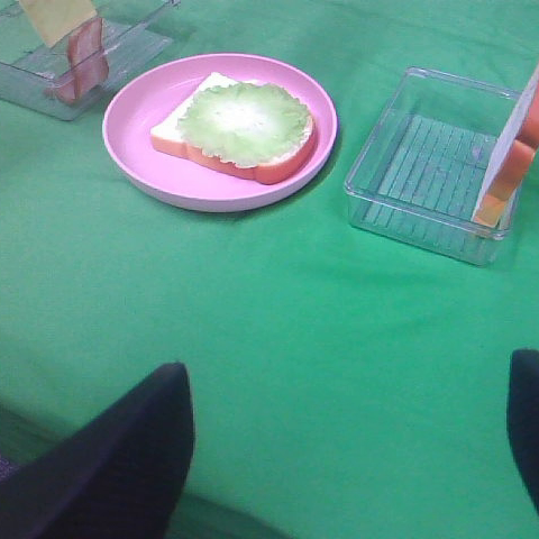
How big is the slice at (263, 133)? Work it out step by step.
True span ~ 13.3 cm
Opposite edges: (179, 106), (312, 150)
Span in pixels = sqrt((312 - 179)**2 + (150 - 106)**2) = 140 px
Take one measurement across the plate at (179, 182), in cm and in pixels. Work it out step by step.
True span ~ 20.2 cm
Opposite edges: (103, 132), (336, 132)
Span in pixels = 336 - 103 = 233 px
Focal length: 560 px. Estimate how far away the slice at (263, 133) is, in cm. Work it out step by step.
Distance from the camera = focal length * true span / span in pixels = 560 * 13.3 / 140 = 53.2 cm
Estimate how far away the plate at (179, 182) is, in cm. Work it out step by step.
Distance from the camera = focal length * true span / span in pixels = 560 * 20.2 / 233 = 48.5 cm
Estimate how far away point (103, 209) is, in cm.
46.6
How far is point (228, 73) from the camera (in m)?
0.578
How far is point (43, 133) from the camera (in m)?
0.522
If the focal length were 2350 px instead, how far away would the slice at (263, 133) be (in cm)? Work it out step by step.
Distance from the camera = focal length * true span / span in pixels = 2350 * 13.3 / 140 = 223.2 cm
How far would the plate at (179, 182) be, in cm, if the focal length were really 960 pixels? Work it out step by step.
Distance from the camera = focal length * true span / span in pixels = 960 * 20.2 / 233 = 83.2 cm
